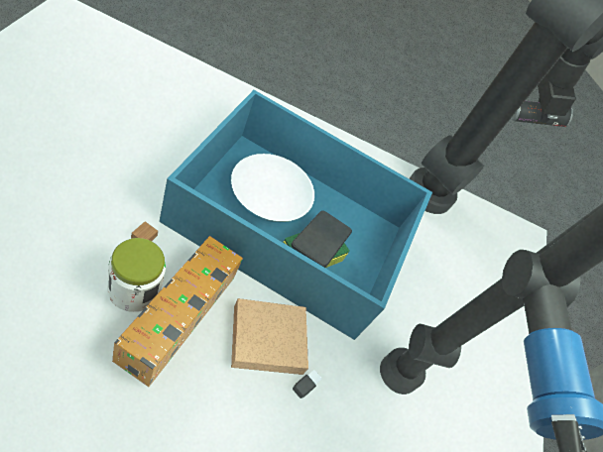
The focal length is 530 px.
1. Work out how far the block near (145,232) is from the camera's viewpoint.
88.6 cm
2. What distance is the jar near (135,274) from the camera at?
74.8 cm
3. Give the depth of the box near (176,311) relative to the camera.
76.3 cm
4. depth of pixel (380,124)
270.0 cm
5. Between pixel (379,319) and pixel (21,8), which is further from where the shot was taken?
pixel (21,8)
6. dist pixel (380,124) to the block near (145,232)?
200.3 cm
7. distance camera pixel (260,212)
100.2 cm
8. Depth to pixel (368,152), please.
121.7 cm
